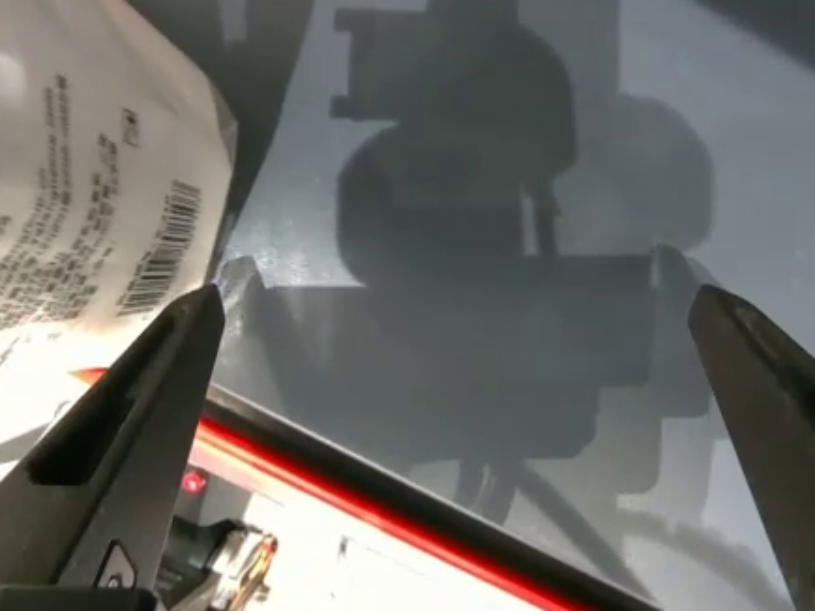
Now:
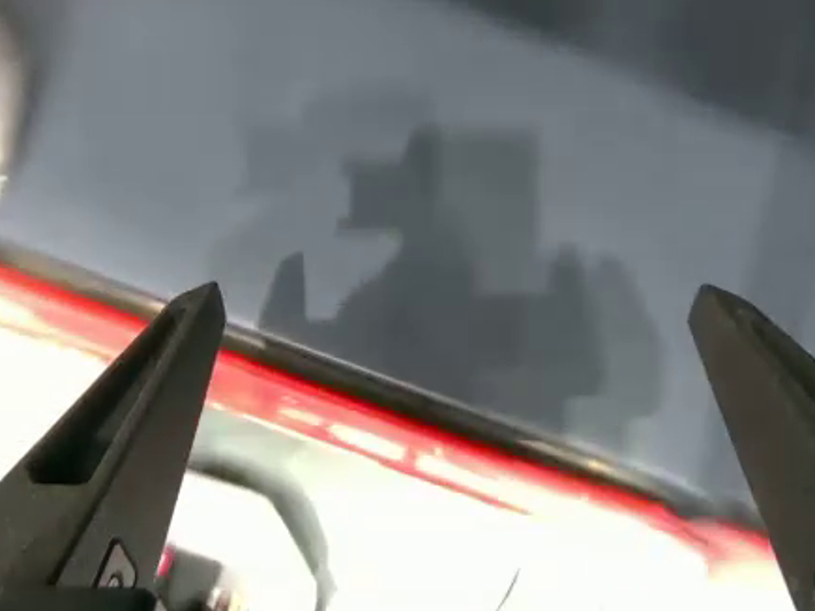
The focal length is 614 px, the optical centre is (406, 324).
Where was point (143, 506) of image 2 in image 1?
on the gripper
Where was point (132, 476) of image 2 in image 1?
on the gripper
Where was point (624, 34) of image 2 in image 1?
out of view
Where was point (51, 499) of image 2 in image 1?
on the gripper
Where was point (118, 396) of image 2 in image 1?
on the gripper
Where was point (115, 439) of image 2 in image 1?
on the gripper
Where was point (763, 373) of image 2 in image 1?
on the gripper
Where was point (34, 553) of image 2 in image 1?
on the gripper
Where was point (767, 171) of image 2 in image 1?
out of view
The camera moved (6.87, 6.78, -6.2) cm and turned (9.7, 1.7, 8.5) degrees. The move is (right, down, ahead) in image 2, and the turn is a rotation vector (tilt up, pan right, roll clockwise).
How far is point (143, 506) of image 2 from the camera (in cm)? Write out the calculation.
Same point in image 1: it moves with the camera, so can't triangulate
Depth ≈ 8.7 cm
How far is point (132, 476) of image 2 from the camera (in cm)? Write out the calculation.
Same point in image 1: it moves with the camera, so can't triangulate
Depth ≈ 8.3 cm
